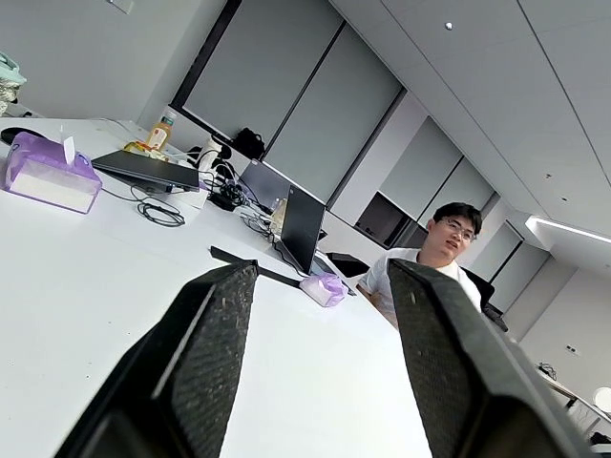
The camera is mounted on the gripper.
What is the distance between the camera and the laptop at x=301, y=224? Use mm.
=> 1005 mm.
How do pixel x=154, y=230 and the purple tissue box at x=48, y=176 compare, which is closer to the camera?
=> The purple tissue box at x=48, y=176.
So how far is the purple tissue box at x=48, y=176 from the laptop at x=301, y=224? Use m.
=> 0.684 m.
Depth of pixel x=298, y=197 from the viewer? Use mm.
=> 1046 mm.
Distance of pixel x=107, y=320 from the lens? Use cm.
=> 29.1 cm.
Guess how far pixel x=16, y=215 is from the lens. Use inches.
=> 13.7 in.
